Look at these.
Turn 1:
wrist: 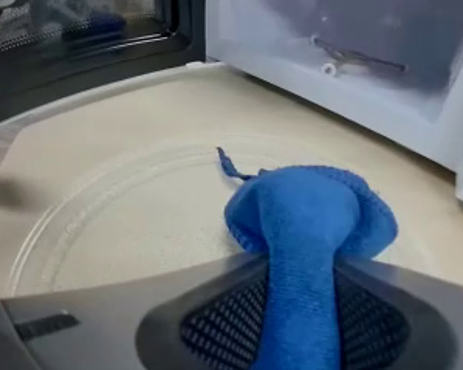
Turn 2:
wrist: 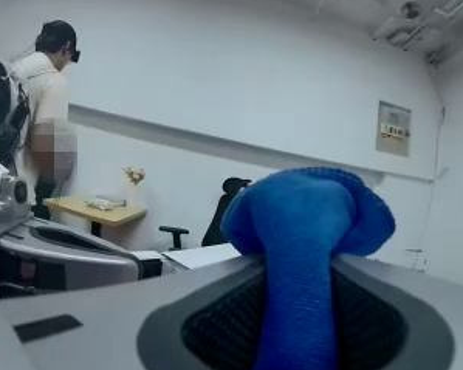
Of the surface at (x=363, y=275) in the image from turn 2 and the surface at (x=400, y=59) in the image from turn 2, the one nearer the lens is the surface at (x=363, y=275) in the image from turn 2.
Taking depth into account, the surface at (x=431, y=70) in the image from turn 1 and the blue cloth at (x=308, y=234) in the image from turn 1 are 343mm apart.
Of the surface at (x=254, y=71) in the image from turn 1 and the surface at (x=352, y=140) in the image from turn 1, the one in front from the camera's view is the surface at (x=352, y=140) in the image from turn 1.
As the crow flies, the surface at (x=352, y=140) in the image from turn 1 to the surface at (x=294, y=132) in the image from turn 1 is 60mm.
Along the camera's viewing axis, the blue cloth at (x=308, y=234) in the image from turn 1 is 100mm out.
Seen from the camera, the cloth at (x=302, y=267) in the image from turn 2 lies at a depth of 96mm.
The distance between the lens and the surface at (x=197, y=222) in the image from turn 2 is 2153mm.
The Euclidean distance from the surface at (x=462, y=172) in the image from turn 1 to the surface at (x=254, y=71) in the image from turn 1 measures 252mm.
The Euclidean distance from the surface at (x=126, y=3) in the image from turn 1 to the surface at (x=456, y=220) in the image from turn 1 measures 396mm.
